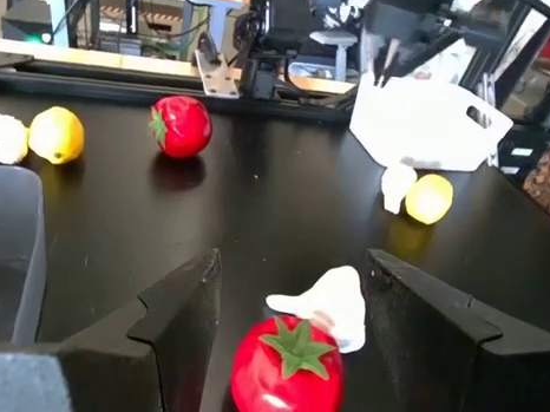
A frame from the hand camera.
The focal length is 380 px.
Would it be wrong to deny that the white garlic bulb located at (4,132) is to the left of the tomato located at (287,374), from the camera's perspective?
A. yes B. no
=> A.
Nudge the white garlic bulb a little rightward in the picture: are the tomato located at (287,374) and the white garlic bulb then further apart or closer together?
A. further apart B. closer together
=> B.
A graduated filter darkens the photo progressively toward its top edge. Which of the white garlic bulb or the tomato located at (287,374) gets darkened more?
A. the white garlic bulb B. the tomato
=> A.
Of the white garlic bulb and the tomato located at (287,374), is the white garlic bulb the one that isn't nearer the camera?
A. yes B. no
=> A.
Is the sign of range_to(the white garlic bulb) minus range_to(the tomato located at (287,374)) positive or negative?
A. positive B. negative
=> A.
